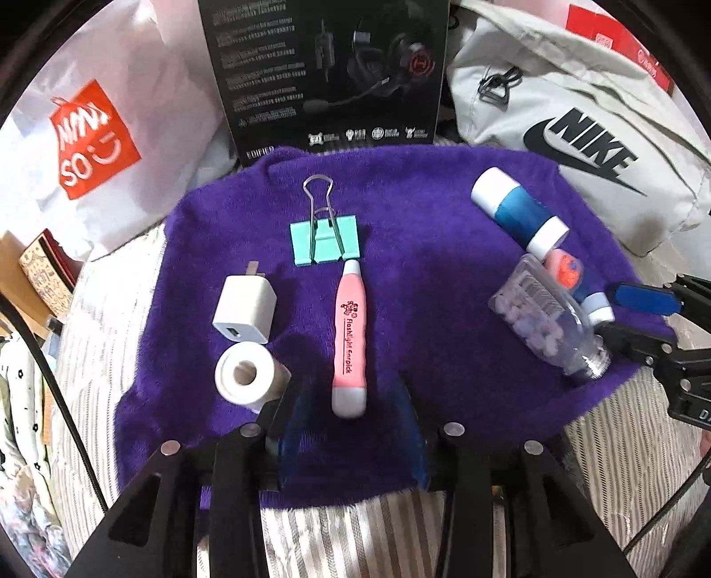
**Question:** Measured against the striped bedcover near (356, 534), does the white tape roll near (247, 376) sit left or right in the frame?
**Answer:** left

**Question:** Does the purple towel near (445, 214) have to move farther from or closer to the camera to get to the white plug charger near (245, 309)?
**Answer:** closer

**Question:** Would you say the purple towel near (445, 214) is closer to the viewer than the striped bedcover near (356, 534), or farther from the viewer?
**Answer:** farther

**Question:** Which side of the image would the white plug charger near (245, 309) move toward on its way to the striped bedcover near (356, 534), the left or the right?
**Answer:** right

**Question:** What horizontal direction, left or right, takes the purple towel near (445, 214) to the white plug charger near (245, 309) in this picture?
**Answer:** left

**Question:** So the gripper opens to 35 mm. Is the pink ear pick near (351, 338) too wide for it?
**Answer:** no

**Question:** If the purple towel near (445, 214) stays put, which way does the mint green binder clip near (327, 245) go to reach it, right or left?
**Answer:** right

